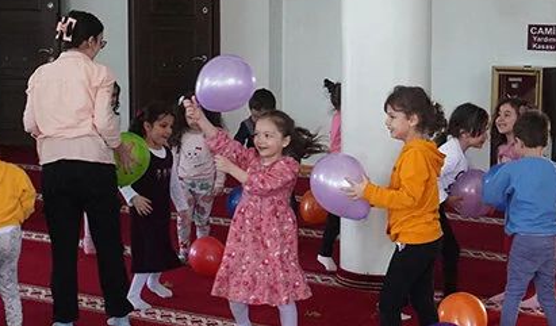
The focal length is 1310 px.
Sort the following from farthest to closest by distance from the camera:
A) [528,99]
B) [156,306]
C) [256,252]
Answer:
[528,99] > [156,306] > [256,252]

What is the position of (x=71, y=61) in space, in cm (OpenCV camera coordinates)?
(-105, -51, 674)

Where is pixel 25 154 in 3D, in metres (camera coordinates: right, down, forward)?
(-2.85, -0.09, 14.89)

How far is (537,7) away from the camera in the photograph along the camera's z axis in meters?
12.2

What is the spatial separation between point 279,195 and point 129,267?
2.83 metres

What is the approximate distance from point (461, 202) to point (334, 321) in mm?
1090

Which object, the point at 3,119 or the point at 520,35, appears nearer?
the point at 520,35

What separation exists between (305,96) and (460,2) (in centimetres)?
198

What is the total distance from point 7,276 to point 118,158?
97cm

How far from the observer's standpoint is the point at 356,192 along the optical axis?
5901 millimetres

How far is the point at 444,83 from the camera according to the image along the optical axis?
1276 cm

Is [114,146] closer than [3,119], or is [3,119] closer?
[114,146]

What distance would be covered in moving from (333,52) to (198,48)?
1.71 meters

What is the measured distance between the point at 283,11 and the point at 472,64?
222cm

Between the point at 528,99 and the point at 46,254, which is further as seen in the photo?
the point at 528,99

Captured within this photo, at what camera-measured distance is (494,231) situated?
10.1 m

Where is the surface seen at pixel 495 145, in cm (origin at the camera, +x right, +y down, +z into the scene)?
(199, -16, 1189)

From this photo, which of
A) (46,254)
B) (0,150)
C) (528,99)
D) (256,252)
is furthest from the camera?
(0,150)

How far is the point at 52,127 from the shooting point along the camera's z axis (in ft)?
22.3

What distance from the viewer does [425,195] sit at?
19.7ft

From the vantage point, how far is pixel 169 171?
776 cm

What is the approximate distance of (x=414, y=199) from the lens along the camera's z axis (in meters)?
5.91

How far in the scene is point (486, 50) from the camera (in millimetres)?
12485
